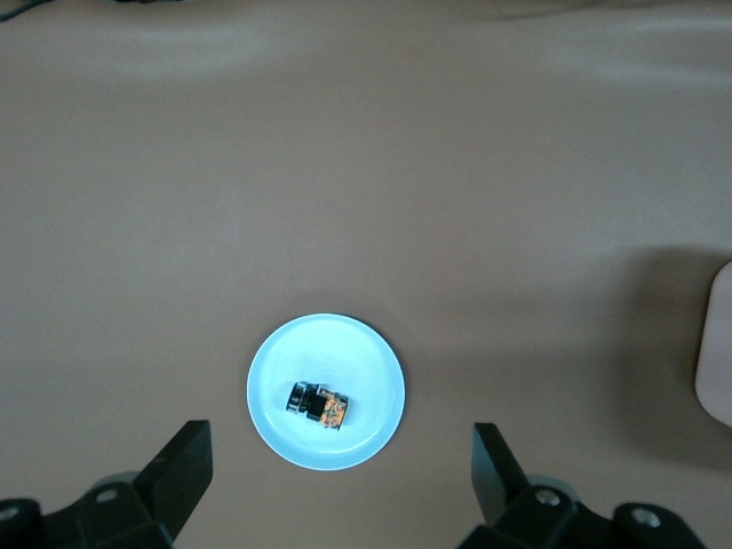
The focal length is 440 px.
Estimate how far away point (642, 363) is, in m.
0.520
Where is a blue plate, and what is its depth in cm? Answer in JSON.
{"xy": [366, 366], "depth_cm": 52.9}
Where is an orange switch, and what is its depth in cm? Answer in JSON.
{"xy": [318, 405], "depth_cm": 50.6}
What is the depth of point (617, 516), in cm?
9.8
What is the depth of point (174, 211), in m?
0.537
